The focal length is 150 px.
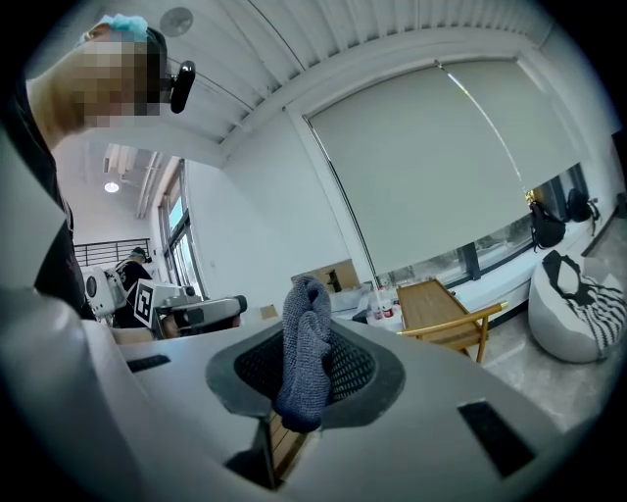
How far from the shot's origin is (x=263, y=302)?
1.641 metres

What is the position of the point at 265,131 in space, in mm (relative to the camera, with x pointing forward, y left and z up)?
(1461, 542, 1349)

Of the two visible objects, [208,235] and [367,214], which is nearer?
[367,214]

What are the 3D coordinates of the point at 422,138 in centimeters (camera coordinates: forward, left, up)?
(100.7, -103.9, 99.9)

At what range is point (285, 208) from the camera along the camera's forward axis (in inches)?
55.55

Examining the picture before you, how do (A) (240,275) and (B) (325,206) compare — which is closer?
(B) (325,206)

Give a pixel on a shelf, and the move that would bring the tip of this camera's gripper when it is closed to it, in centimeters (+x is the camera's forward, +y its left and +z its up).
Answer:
(437, 299), offset (54.5, -70.9, -25.0)

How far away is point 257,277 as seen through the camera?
1649 mm

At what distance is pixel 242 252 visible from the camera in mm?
1726

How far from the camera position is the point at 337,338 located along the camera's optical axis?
7.8 centimetres

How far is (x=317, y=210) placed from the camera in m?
1.271

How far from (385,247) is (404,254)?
6.90 inches

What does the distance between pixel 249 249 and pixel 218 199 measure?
3.134 ft

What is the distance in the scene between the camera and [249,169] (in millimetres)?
1587

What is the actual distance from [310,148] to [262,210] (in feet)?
2.624

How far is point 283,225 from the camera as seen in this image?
1.435 metres

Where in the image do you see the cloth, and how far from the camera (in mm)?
(305, 345), 76 mm

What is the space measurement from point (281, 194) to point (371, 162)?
3.046 feet

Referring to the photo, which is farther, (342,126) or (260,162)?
(260,162)
